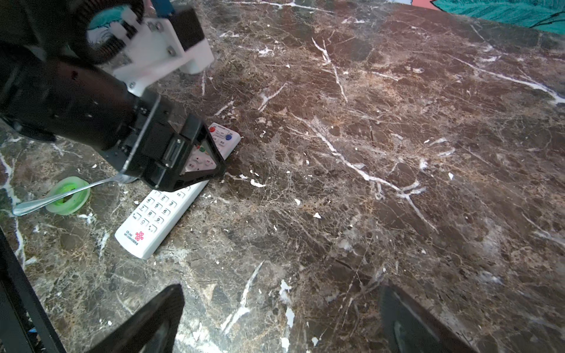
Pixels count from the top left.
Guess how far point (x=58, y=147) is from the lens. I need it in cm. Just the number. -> 33.2
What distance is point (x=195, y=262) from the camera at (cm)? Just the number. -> 22.5
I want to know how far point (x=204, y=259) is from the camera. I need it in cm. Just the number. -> 22.5
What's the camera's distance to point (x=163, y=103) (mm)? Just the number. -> 155
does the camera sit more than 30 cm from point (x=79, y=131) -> no
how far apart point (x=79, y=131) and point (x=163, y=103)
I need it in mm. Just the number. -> 57
